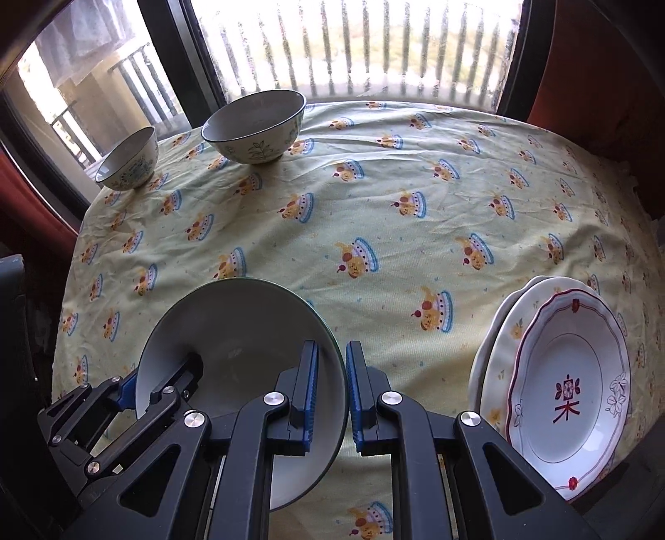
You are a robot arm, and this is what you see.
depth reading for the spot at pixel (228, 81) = 142.7 centimeters.
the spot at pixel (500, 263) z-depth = 20.9 centimeters.
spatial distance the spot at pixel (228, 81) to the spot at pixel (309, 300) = 217.9 centimeters.
